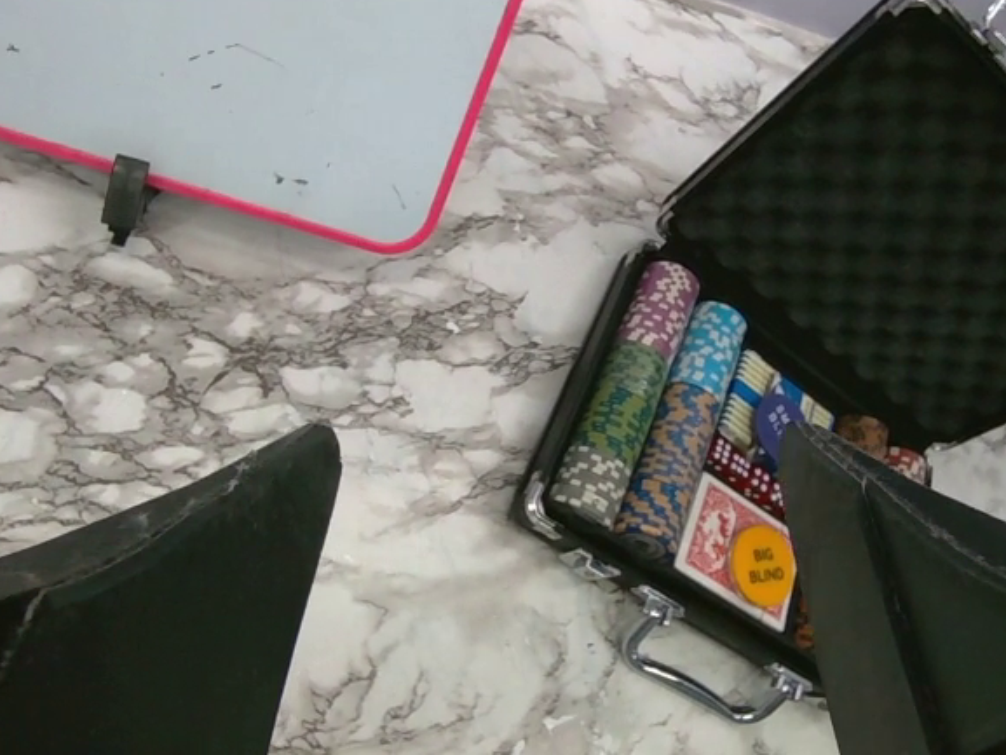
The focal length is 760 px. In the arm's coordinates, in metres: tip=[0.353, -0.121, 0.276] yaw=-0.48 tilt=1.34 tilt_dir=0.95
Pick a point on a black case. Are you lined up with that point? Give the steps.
Black case: at (947, 274)
Where the gripper would land if lowered vertically: (289, 583)
Gap right in the picture ≈ 0.345 m
Gap up in the picture ≈ 0.195 m
Picture right, in the arm's axes = (cos(yaw), sin(yaw)) = (cos(-0.48), sin(-0.48)) = (0.887, -0.462)
Picture up, in the arm's axes = (-sin(yaw), cos(yaw)) = (0.462, 0.887)
Move = gap right × picture right + gap up × picture up = 0.345 × (0.887, -0.462) + 0.195 × (0.462, 0.887) = (0.396, 0.014) m
New position = tip + move = (0.353, -0.121) + (0.396, 0.014) = (0.749, -0.107) m
Length of the move = √(0.396² + 0.014²) = 0.396 m
Lined up (within 0.02 m)? 0.396 ≥ 0.02, so no
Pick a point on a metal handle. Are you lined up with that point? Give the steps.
Metal handle: at (659, 611)
Where the gripper would land if lowered vertically: (289, 583)
Gap right in the picture ≈ 0.191 m
Gap up in the picture ≈ -0.007 m
Picture right, in the arm's axes = (cos(yaw), sin(yaw)) = (cos(-0.48), sin(-0.48)) = (0.887, -0.462)
Picture up, in the arm's axes = (-sin(yaw), cos(yaw)) = (0.462, 0.887)
Move = gap right × picture right + gap up × picture up = 0.191 × (0.887, -0.462) + (-0.007) × (0.462, 0.887) = (0.166, -0.094) m
New position = tip + move = (0.353, -0.121) + (0.166, -0.094) = (0.519, -0.215) m
Length of the move = √(0.166² + (-0.094)²) = 0.191 m
Lined up (within 0.02 m)? 0.191 ≥ 0.02, so no
